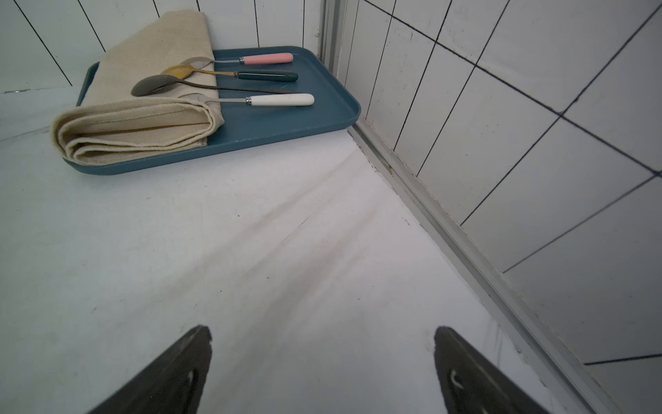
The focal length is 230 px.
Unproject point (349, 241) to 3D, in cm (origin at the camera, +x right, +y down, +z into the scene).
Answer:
(2.4, 3.2, 22.9)

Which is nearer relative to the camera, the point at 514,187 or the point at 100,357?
the point at 100,357

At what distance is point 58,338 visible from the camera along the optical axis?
0.526 feet

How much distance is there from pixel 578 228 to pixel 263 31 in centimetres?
49.9

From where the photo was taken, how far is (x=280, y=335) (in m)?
0.18

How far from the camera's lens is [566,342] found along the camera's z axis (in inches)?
9.20

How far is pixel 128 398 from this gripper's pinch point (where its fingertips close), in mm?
63

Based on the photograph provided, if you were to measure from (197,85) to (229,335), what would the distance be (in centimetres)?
29.5

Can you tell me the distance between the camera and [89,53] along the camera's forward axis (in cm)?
33.1

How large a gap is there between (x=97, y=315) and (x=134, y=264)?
3.9 cm

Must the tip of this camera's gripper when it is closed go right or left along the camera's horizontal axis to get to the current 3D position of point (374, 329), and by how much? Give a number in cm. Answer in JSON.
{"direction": "right", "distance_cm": 3.9}

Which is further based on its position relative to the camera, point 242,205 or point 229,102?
point 229,102

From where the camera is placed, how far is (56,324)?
0.16 meters

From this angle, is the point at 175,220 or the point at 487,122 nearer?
the point at 175,220

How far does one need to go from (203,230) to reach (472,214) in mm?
314

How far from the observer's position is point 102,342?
16.2cm

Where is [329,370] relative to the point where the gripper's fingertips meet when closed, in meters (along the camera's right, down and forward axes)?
(0.003, 0.059, 0.072)

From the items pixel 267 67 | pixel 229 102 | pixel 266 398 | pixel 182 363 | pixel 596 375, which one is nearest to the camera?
pixel 182 363

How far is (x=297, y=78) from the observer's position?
38.9 centimetres

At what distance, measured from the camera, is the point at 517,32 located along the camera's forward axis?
21.6cm

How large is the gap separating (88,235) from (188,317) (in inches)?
4.73

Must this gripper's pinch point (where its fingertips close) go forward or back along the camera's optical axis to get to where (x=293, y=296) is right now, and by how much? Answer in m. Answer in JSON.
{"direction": "forward", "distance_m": 0.097}

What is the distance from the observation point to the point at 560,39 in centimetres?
19.3

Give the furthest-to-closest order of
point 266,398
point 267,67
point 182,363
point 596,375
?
point 267,67
point 596,375
point 266,398
point 182,363

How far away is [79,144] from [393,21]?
40.1 centimetres

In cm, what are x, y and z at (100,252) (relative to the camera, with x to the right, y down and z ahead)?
(-18.9, 3.6, 19.5)

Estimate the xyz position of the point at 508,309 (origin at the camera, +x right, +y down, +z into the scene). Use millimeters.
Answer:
(171, 89, 214)
